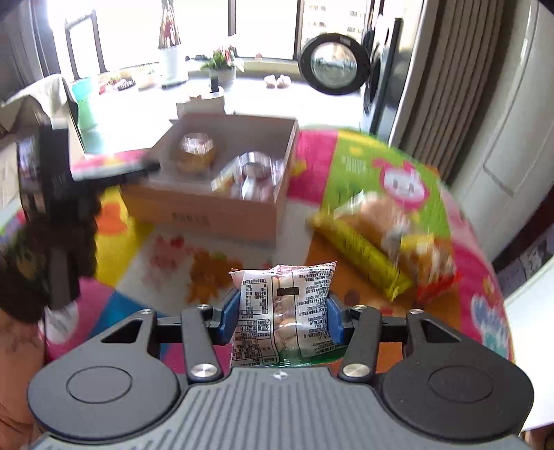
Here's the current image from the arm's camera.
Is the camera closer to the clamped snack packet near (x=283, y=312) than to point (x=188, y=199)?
yes
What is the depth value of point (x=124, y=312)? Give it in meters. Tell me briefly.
Approximately 0.229 meters.
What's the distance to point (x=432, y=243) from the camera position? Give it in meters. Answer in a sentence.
Point (x=432, y=243) sits about 0.250 meters away.
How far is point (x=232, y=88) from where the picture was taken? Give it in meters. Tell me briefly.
Depth: 2.076 meters.
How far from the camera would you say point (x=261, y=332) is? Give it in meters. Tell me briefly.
Looks like 0.121 meters.
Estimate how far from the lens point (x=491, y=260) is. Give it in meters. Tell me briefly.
Maybe 0.777 meters.
